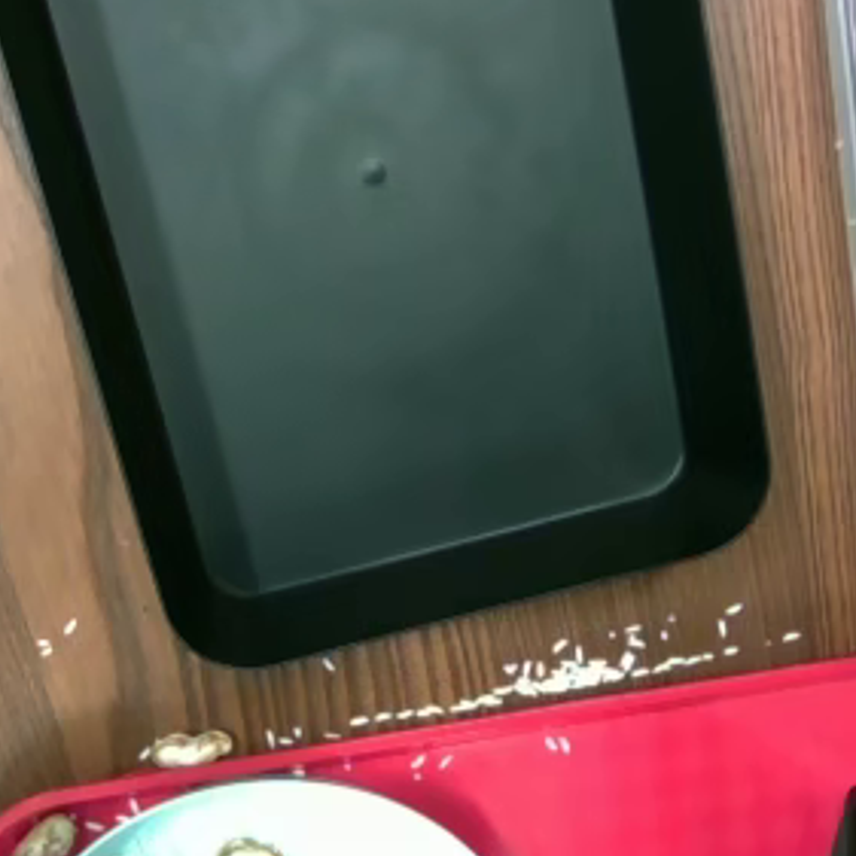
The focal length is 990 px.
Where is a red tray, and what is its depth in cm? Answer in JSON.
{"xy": [650, 833], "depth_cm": 36.5}
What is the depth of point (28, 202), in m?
0.305
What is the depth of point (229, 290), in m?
0.314
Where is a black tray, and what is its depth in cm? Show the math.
Location: (373, 135)
Edges: (80, 311), (721, 150)
Size in the image = √((721 − 80)² + (311 − 150)²) = 661 px
Real size ≈ 20.9 cm
Distance = focal length × real size / size in the image = 990 × 20.9 / 661 = 31.3 cm
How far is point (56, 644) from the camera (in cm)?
33.3
